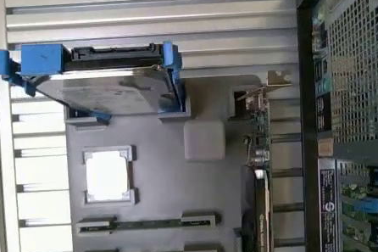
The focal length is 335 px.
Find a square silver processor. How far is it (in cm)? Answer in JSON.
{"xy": [107, 175], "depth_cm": 35.4}
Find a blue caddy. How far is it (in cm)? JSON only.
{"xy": [97, 79], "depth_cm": 22.9}
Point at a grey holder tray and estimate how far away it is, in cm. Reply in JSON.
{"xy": [207, 137], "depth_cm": 22.9}
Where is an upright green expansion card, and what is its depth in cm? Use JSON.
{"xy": [258, 186], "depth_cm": 29.4}
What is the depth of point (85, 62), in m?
0.22
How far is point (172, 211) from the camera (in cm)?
36.7
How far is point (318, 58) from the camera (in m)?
0.34
